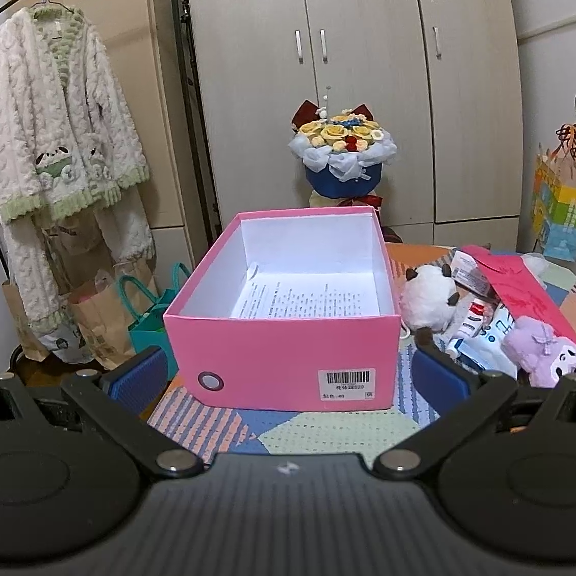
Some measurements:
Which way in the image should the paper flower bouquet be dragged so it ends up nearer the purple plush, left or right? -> right
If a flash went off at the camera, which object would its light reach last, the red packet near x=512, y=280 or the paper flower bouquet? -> the paper flower bouquet
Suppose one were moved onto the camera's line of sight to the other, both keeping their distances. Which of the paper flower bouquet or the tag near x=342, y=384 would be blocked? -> the paper flower bouquet
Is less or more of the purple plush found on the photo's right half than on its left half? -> more
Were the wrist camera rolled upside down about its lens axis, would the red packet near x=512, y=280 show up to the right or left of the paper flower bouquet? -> left
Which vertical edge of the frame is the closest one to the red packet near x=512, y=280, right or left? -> right
